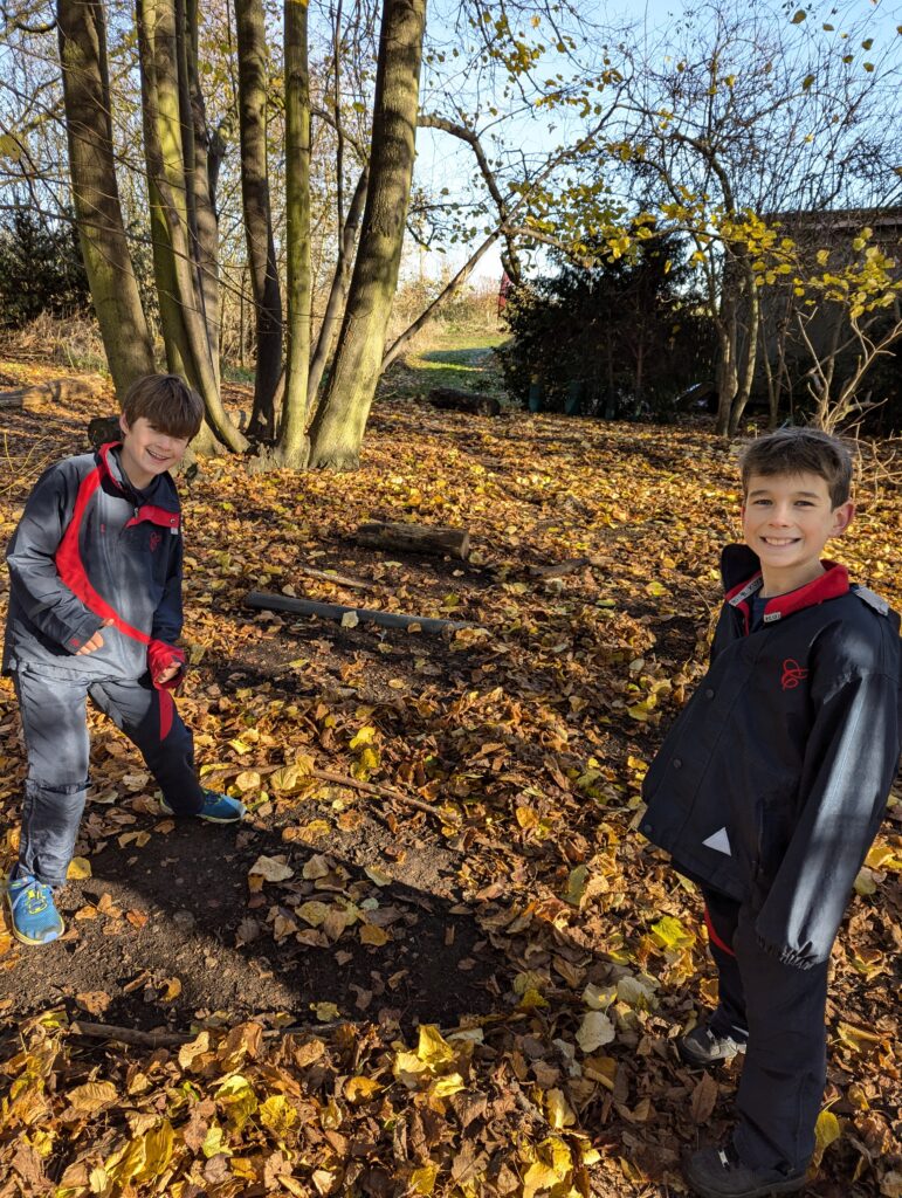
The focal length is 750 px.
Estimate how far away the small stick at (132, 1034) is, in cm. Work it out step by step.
Edges: (69, 1028), (188, 1042)
Physical size ≈ 34.0 cm
Size in the image = √((188 − 69)² + (1042 − 1028)²) = 120 px
Depth = focal length × physical size ÷ size in the image = 750 × 34.0 ÷ 120 = 212.5 cm
